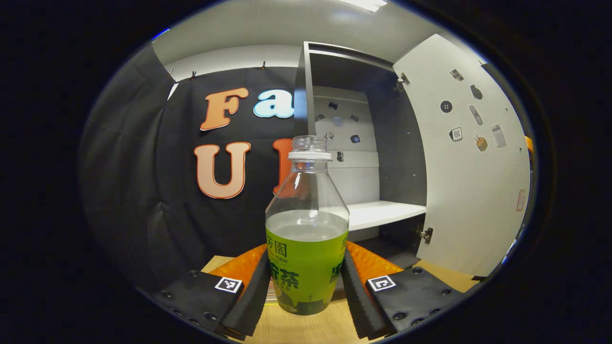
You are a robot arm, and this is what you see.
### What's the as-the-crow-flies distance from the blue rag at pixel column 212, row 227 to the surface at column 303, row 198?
Not in this picture.

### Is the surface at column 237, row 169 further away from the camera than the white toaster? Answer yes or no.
Not found.

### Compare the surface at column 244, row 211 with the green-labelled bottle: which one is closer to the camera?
The green-labelled bottle.

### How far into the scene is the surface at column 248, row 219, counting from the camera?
17.8 in.

